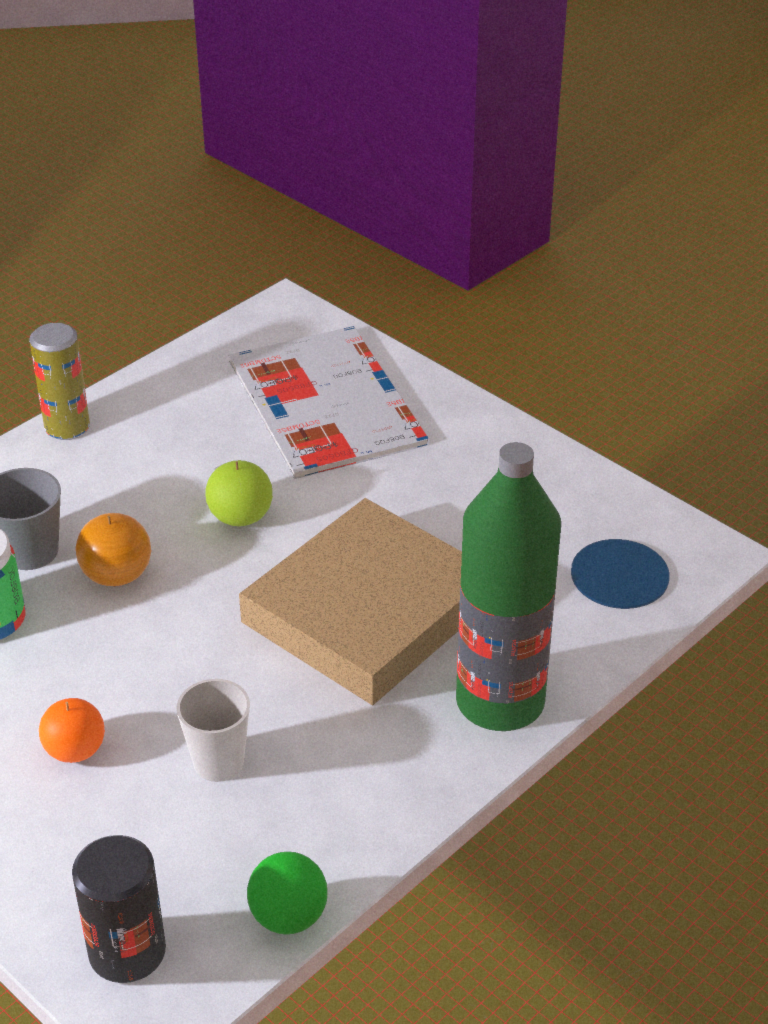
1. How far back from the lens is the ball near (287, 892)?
1.43 meters
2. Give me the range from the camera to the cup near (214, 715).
1.61 meters
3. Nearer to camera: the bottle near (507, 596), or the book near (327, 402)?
the bottle
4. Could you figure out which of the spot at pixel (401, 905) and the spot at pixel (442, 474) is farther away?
the spot at pixel (401, 905)
